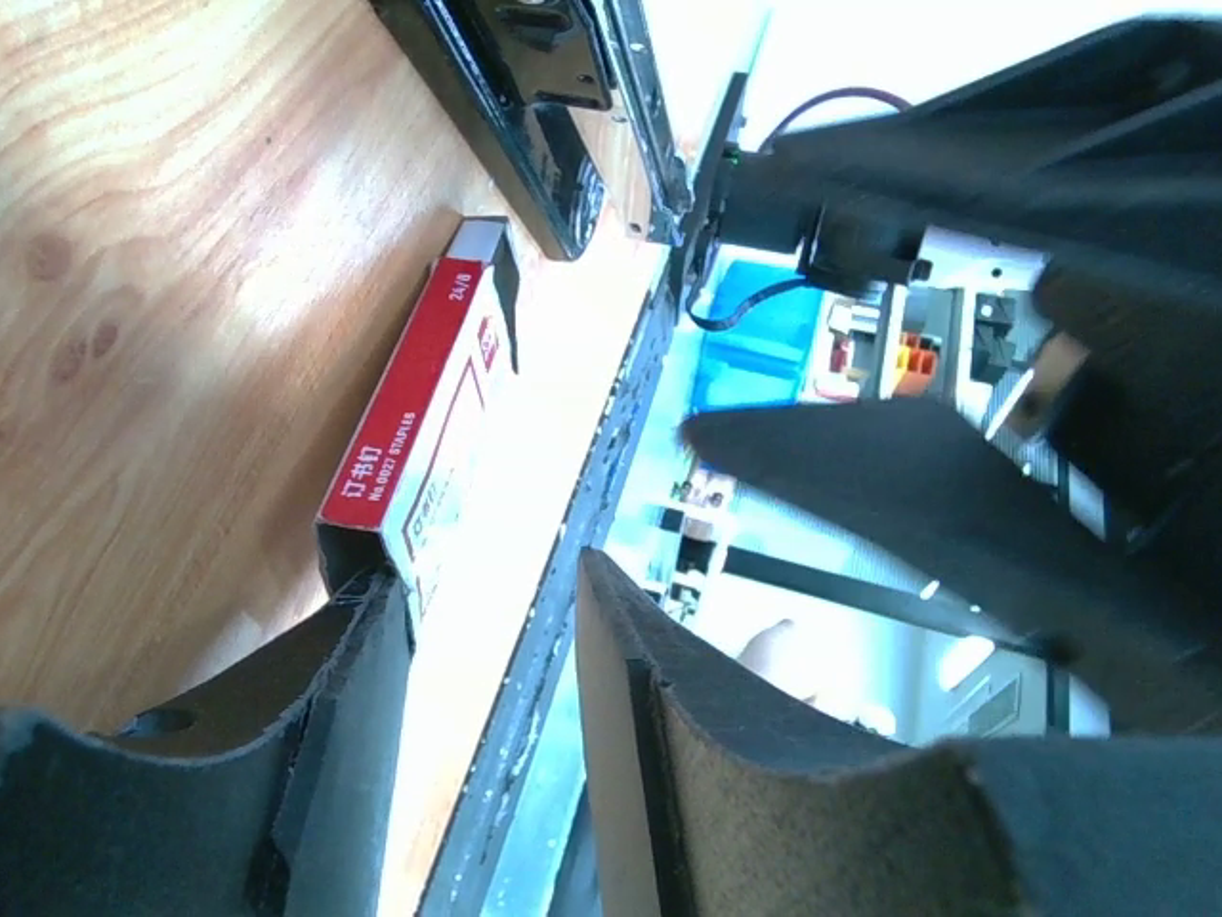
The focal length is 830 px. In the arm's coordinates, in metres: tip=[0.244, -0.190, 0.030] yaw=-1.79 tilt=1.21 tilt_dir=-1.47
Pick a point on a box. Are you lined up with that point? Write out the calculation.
Box: at (398, 497)
Spot straight below the gripper: (350, 524)
Error right in the image: about -0.013 m, after correcting for the viewing angle (in raw pixels, the point is right of the landing spot)
Error up in the image: about 0.020 m
Image right, in the arm's axes = (cos(yaw), sin(yaw)) = (cos(-1.79), sin(-1.79)) = (-0.217, -0.976)
Image up, in the arm's axes = (-sin(yaw), cos(yaw)) = (0.976, -0.217)
Move = error right * image right + error up * image up = -0.013 * (-0.217, -0.976) + 0.020 * (0.976, -0.217) = (0.022, 0.008) m
Goal = tip + move = (0.244, -0.190) + (0.022, 0.008) = (0.266, -0.182) m
Distance to move = sqrt(0.022^2 + 0.008^2) = 0.023 m
Lined up (within 0.02 m)? 0.023 >= 0.02, so no
